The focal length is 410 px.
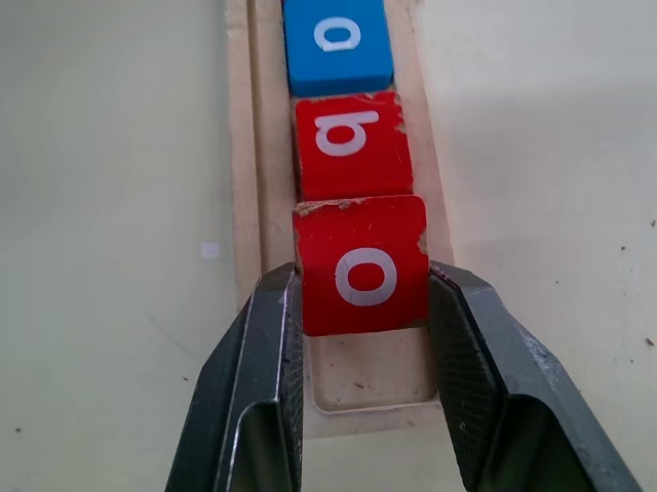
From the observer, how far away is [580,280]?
4.39 inches

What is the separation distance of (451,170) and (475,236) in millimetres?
21

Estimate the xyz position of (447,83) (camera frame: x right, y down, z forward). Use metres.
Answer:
(0.038, -0.050, 0.124)

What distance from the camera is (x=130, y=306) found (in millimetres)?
114

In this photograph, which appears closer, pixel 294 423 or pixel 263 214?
pixel 294 423

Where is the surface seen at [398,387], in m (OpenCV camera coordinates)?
(0.019, 0.036, 0.103)

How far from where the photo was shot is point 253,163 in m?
0.116

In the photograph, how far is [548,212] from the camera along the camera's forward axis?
0.115 meters

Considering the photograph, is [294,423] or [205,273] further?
[205,273]

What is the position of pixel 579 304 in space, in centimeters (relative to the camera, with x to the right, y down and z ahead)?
(7.0, 1.6, 11.0)

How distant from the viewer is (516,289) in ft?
0.366

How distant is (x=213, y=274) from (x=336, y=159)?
47 millimetres

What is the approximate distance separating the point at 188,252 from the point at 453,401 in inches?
3.15

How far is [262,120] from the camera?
0.389 feet

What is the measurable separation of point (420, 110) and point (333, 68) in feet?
0.093

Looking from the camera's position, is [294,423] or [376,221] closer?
[294,423]

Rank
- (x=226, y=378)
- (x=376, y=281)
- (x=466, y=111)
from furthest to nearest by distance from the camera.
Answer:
(x=466, y=111) → (x=376, y=281) → (x=226, y=378)

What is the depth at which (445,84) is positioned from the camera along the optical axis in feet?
0.408

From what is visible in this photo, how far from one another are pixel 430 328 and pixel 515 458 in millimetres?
35

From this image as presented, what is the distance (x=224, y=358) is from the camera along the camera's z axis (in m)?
0.065

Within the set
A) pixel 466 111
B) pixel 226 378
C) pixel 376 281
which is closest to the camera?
pixel 226 378

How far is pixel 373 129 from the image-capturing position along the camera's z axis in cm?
11.0

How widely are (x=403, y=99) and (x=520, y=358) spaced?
0.084m
